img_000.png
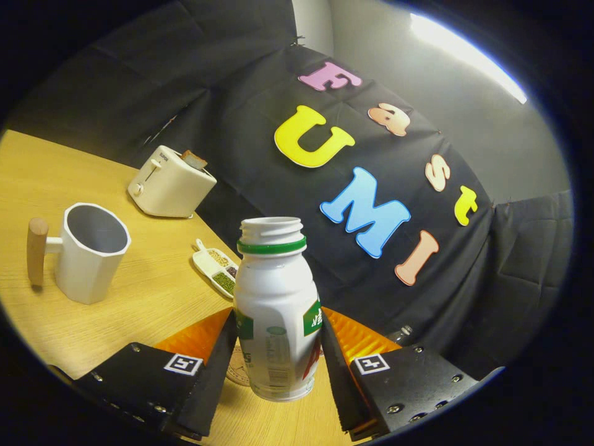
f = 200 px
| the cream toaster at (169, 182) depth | 16.5 inches |
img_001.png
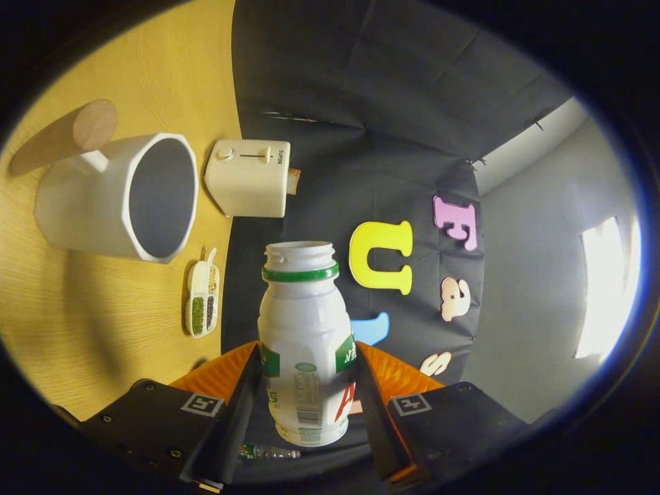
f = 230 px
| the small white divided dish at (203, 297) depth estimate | 15.2 inches |
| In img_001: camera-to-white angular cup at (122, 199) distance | 2.1 inches |
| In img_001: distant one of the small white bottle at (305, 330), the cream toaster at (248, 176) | the cream toaster |
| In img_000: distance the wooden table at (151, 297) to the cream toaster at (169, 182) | 12.8 inches |
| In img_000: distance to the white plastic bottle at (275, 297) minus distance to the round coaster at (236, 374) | -3.7 inches |
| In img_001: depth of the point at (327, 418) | 3.9 inches |
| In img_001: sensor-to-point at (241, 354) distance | 4.4 inches |
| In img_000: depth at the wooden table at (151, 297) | 8.9 inches |
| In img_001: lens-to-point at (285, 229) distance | 33.1 inches |
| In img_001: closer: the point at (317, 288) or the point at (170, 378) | the point at (317, 288) |
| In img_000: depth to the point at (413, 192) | 32.8 inches |
